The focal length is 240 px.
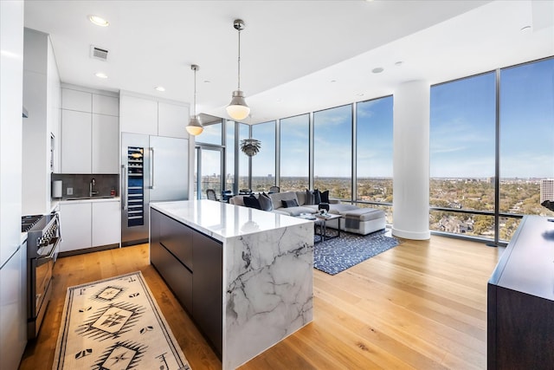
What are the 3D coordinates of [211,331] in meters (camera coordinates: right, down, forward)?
(-0.49, 1.09, 1.77)

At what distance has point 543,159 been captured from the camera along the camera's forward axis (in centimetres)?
390

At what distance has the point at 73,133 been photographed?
4.09 metres

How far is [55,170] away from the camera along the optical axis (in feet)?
12.2

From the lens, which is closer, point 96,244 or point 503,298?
point 503,298

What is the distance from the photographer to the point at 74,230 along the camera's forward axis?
3.86 metres

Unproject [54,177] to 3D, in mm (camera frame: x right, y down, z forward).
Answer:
(-3863, -135, 4109)

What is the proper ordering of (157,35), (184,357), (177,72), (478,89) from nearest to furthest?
(184,357) < (157,35) < (177,72) < (478,89)

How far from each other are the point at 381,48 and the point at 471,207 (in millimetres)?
3536

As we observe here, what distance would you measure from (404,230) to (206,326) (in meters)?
4.50

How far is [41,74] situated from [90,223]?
2358mm

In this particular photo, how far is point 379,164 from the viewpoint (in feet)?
19.6

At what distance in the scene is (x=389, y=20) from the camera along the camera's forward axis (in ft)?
8.05

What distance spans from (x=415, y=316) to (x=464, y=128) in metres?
4.15

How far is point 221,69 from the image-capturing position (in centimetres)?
361

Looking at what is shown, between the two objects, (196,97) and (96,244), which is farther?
(196,97)

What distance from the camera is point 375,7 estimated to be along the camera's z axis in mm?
2262

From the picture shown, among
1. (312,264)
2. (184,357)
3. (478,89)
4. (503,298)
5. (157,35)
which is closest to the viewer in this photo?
(503,298)

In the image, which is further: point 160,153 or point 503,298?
point 160,153

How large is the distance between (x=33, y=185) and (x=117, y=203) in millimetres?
1581

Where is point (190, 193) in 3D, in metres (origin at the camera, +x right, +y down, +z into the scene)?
(-1.91, 0.19, 5.25)

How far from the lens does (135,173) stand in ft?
14.7

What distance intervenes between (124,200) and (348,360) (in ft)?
14.3
